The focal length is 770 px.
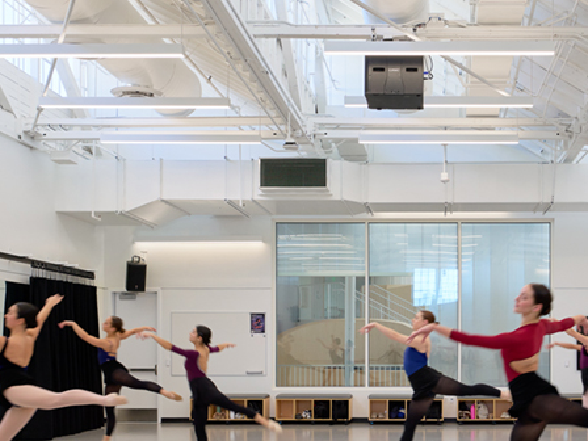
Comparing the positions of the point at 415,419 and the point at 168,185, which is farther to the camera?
the point at 168,185

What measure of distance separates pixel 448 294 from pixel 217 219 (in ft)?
15.5

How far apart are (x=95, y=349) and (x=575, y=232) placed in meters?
9.14

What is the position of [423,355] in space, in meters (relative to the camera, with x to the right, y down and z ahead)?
(1.32, 1.37, 7.73)

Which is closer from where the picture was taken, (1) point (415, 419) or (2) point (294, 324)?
(1) point (415, 419)

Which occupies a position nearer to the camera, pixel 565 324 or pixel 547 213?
pixel 565 324

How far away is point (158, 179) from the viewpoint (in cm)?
1371

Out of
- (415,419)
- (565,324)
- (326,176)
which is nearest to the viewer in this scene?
(565,324)

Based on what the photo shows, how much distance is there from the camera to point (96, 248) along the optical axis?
50.8 feet

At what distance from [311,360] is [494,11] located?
861cm

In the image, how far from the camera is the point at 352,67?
15.2 m

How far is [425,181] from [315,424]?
486 cm

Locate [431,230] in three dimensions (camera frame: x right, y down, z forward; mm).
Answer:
(2672, 188, 14871)

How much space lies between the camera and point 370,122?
11.2 m

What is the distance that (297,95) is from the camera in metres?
10.9

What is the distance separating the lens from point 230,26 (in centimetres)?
788

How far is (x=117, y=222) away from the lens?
15143mm

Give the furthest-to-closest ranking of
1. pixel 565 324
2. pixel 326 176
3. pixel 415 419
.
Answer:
pixel 326 176 > pixel 415 419 > pixel 565 324

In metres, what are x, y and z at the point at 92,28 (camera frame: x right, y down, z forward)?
(-2.00, -1.93, 8.37)

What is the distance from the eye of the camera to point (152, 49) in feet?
25.2

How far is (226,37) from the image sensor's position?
8196mm

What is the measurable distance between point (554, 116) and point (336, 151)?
13.3ft

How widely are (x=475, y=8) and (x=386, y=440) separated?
6.49 meters
